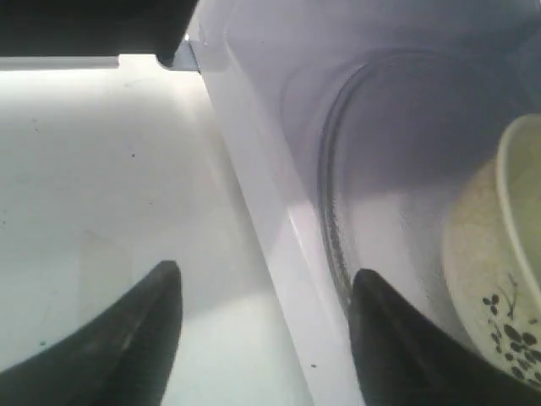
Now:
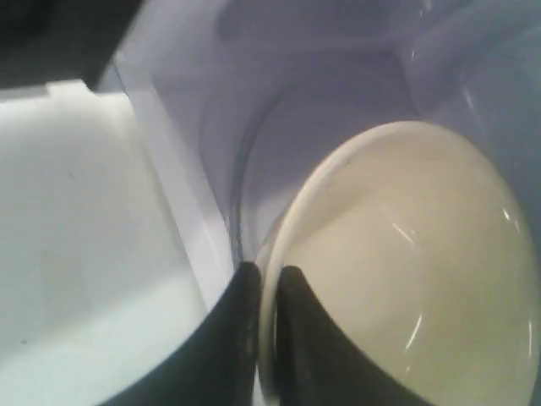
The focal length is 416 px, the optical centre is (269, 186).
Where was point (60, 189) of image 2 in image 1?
[120, 167]
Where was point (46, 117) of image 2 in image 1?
[113, 94]
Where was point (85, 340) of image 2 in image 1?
hidden
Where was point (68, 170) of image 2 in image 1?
[131, 148]
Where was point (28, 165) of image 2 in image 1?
[87, 138]
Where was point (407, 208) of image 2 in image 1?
out of view
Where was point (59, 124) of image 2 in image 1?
[126, 101]
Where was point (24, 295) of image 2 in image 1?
[64, 285]
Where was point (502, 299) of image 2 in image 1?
out of view
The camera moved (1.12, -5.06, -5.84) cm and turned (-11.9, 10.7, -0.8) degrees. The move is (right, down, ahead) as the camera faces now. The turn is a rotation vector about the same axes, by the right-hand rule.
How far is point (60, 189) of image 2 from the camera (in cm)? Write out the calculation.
Same point in image 1: (120, 167)
Lens distortion: small
With the camera's turn undone = (120, 167) rotated by (11.9, -10.7, 0.8) degrees = (18, 69)
Disparity in y = 69 − 189 = -120 px
Pixels from centre = 69 − 186 = -117 px
Depth = (focal length × move down − pixels from centre × move ahead) / disparity = (416 × (-5.06) − (-117) × (-5.84)) / (-120) = (-2104.96 − 683.28) / (-120) = -2788.24 / (-120) = 23.2 cm
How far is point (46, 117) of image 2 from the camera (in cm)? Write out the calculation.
Same point in image 1: (113, 94)
Lens distortion: small
With the camera's turn undone = (113, 94) rotated by (11.9, -10.7, 0.8) degrees = (2, -21)
Disparity in y = -21 − 117 = -138 px
Pixels from centre = -21 − 186 = -207 px
Depth = (focal length × move down − pixels from centre × move ahead) / disparity = (416 × (-5.06) − (-207) × (-5.84)) / (-138) = (-2104.96 − 1208.88) / (-138) = -3313.84 / (-138) = 24.0 cm
